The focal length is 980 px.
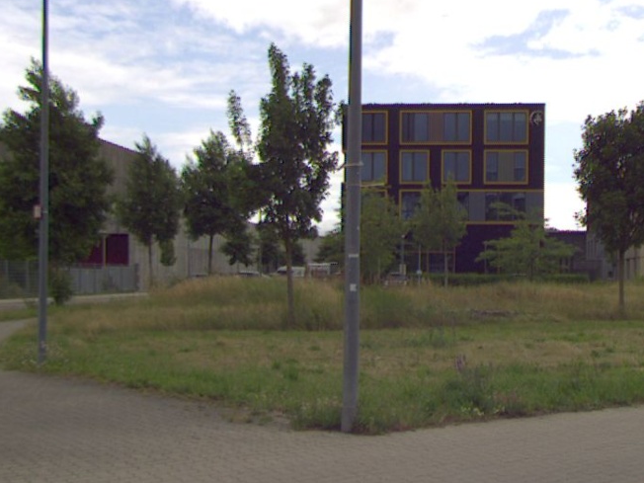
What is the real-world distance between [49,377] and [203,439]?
603cm

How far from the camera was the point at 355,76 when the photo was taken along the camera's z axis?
9.03 metres

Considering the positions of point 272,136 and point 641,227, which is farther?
point 641,227

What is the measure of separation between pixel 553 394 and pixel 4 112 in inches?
1238

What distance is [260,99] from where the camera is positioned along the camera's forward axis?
958 inches

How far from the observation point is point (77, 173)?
3859 centimetres

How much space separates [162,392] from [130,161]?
3893 cm

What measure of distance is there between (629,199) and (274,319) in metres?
13.1

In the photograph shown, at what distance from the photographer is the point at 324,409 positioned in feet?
30.2

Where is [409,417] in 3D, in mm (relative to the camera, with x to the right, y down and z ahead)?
(833, 1590, 9125)

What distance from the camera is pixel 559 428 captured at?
9.01 metres

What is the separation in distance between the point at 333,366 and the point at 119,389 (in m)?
4.03

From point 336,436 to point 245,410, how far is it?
1.61 metres

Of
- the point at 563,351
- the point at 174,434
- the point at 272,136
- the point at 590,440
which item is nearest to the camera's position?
the point at 590,440

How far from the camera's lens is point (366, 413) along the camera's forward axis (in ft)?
29.4

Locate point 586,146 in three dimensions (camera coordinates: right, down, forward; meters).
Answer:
(8.94, -3.07, 32.51)

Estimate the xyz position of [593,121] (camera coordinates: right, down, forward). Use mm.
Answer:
(9020, -3805, 31990)

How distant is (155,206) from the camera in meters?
49.1

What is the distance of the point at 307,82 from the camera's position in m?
24.7

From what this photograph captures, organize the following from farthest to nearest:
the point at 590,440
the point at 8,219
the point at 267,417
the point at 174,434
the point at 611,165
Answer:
the point at 8,219
the point at 611,165
the point at 267,417
the point at 174,434
the point at 590,440

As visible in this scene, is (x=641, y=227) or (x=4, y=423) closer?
(x=4, y=423)

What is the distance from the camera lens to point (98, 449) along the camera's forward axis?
321 inches

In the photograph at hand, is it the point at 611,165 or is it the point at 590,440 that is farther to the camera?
the point at 611,165
